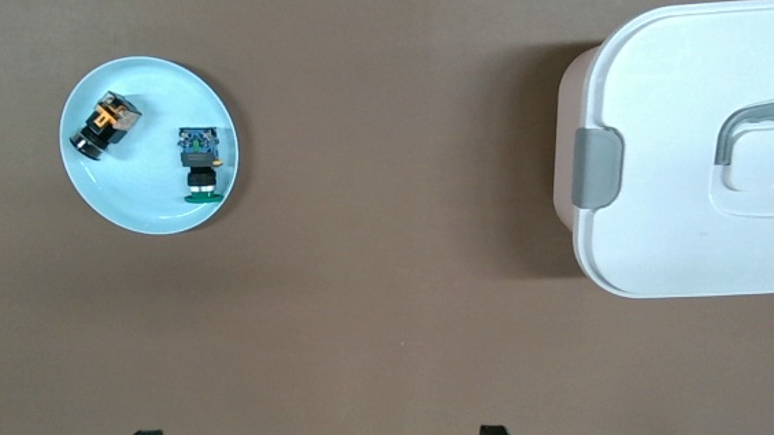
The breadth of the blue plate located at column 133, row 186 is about 18.5 cm.
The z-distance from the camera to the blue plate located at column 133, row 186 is 58.1 cm.
